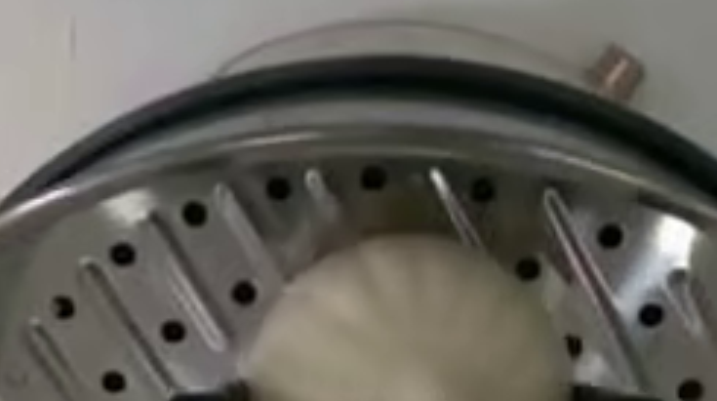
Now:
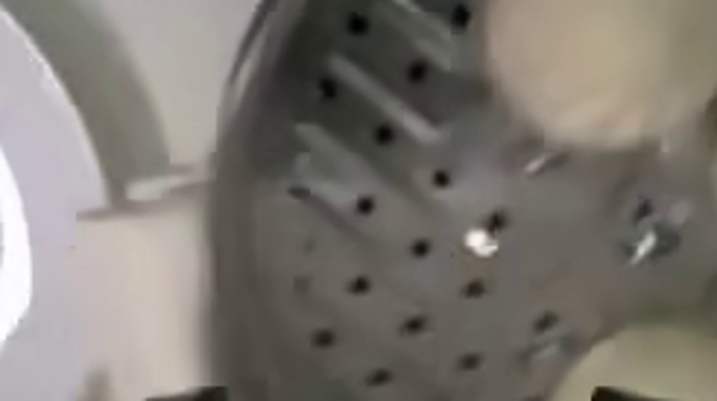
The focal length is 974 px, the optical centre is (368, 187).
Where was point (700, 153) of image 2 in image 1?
out of view
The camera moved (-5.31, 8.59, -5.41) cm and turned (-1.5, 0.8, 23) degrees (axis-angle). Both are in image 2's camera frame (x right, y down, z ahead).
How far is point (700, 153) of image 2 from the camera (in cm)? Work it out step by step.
Same point in image 1: out of view, so can't triangulate
Depth by eye ≈ 32.9 cm
